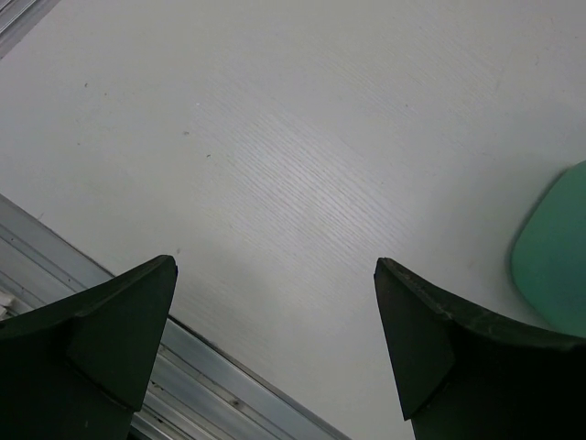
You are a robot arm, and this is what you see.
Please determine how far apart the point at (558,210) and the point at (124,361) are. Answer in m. Around 0.408m, point to point.
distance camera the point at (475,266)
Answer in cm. Somewhere near 35.7cm.
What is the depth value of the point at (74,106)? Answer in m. Its depth is about 0.303m.
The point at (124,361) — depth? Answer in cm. Estimated at 10.6cm.
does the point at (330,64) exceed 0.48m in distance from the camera No.
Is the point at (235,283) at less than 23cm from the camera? No.
